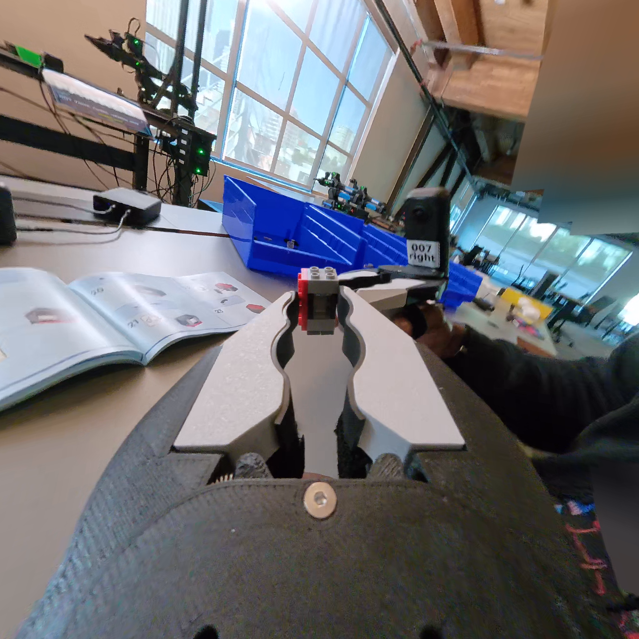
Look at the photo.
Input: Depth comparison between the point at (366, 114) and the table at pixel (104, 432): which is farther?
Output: point at (366, 114)
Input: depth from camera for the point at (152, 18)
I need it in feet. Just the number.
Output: 6.2
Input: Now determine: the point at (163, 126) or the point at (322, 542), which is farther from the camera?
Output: point at (163, 126)
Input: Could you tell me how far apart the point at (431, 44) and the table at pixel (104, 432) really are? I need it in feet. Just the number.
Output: 16.5
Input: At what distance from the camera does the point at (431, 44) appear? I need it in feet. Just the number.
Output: 11.1
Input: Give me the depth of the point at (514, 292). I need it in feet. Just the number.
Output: 5.2
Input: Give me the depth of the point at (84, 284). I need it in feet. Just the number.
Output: 0.8
